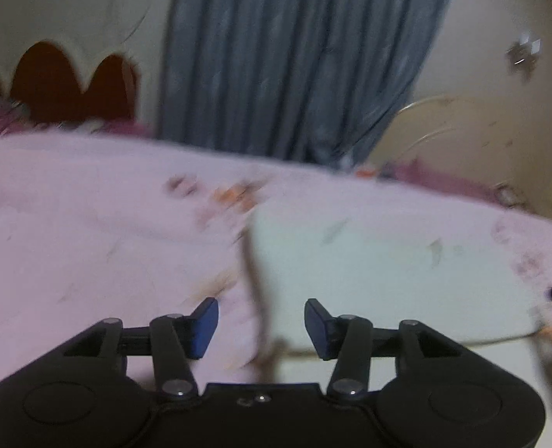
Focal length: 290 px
distance camera the red scalloped headboard at (73, 85) Answer: 46.2 inches
What's the range from the camera to the pink floral bedspread at (76, 244)? Answer: 8.9 inches
Quick one: depth of the spot at pixel (468, 239)? Answer: 16.9 inches
Is the spot at pixel (90, 48) or the cream cloth at (386, 278) the nearer one? Answer: The cream cloth at (386, 278)
Tell me: the spot at pixel (482, 146) or the spot at pixel (179, 31), which is nearer the camera? Answer: The spot at pixel (179, 31)
What's the camera depth reading for the spot at pixel (135, 414)? Answer: 1.8 inches
